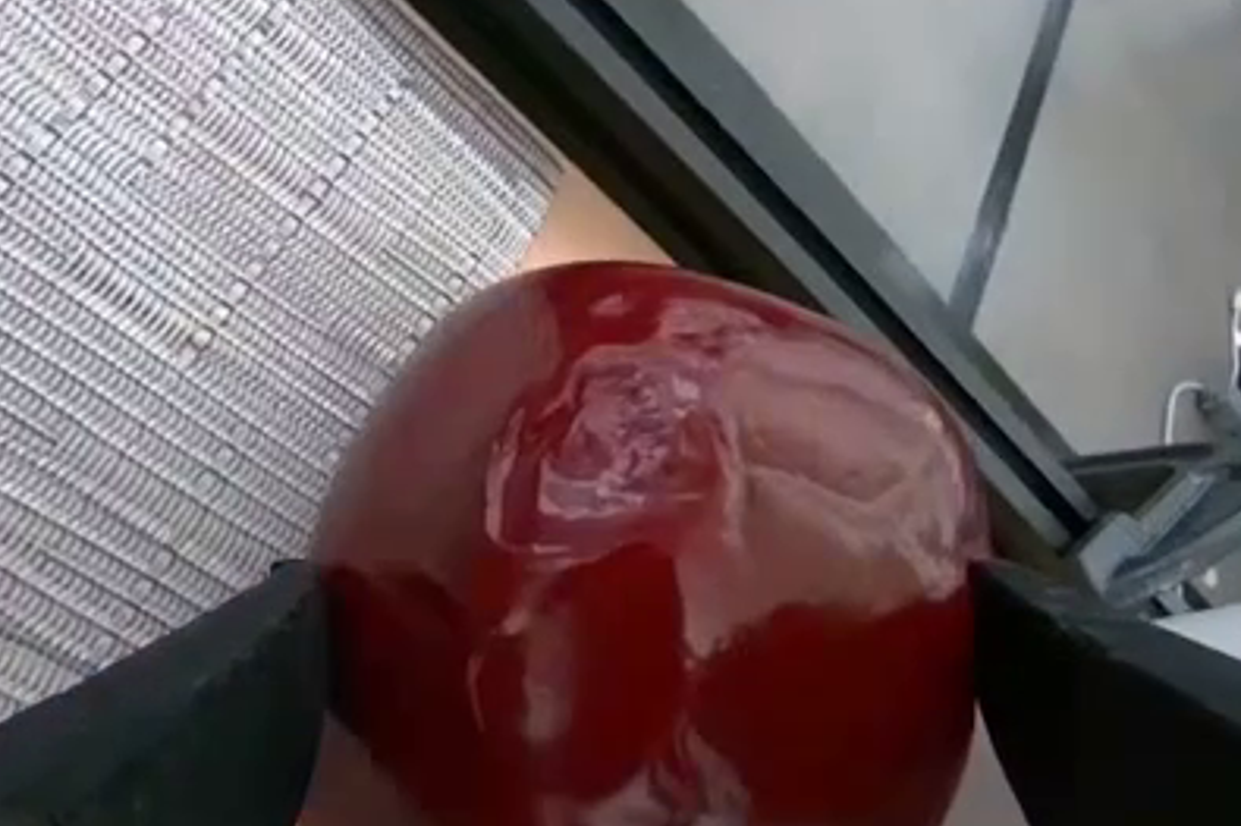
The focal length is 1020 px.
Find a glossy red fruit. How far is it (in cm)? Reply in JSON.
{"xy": [651, 610], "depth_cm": 8.6}
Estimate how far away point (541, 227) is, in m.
0.170
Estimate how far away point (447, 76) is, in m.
0.163
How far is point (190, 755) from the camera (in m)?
0.073
